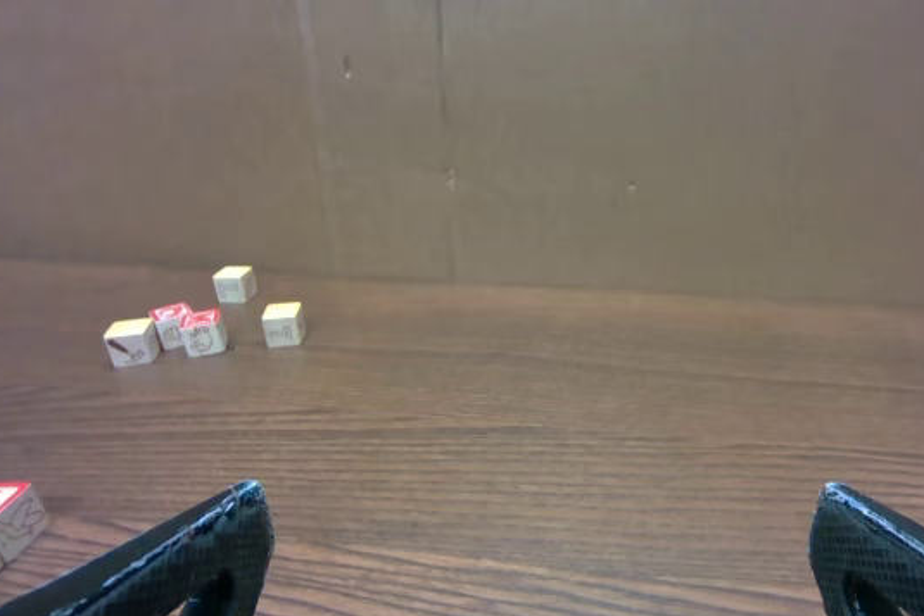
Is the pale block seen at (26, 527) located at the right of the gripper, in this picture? no
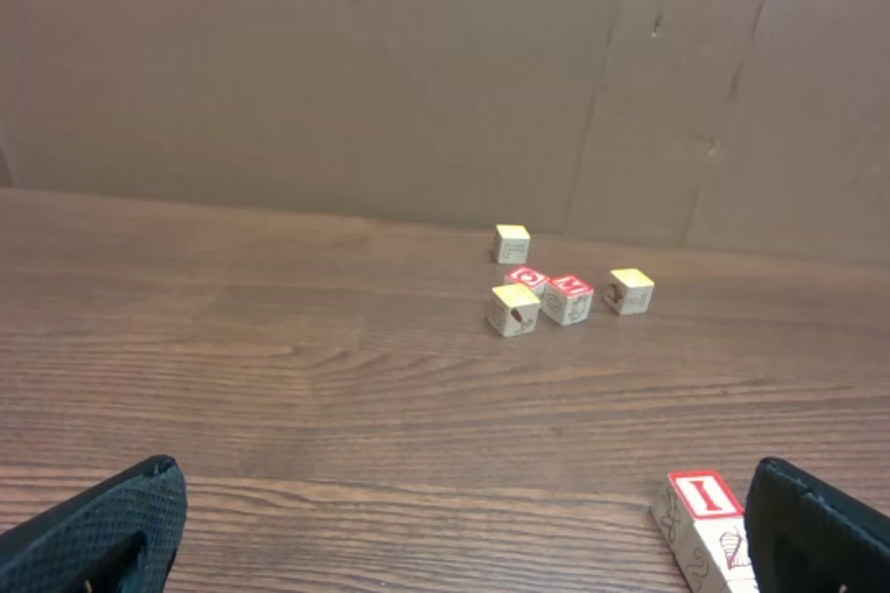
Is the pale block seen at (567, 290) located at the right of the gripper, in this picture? yes
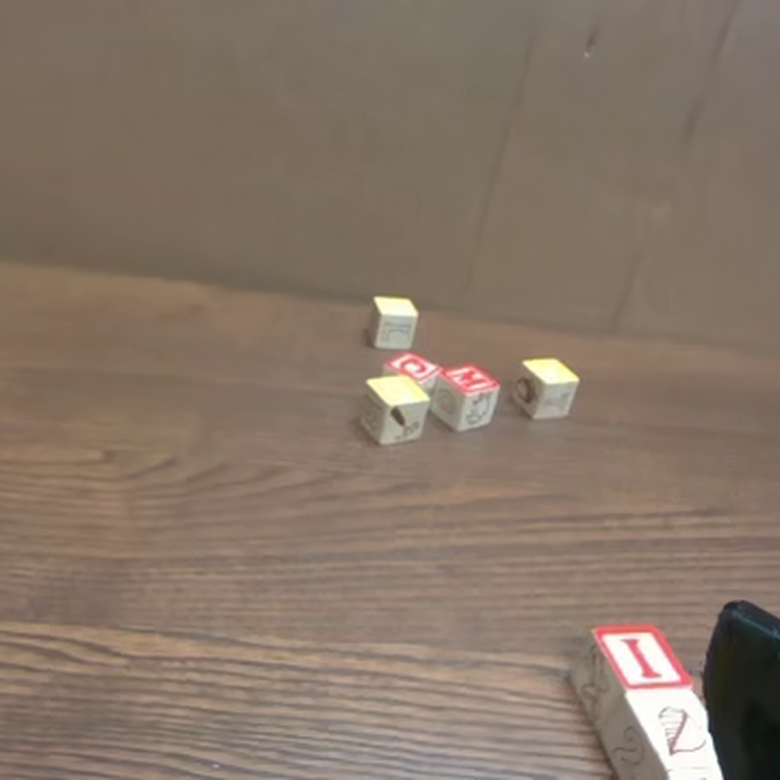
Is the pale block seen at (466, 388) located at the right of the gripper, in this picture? yes
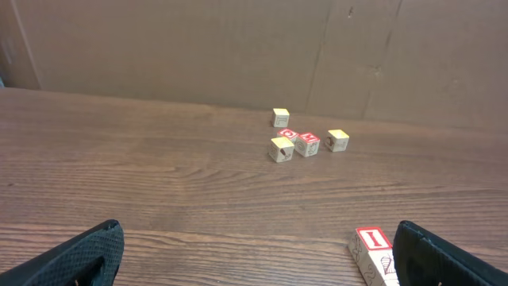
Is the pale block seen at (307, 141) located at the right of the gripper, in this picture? yes
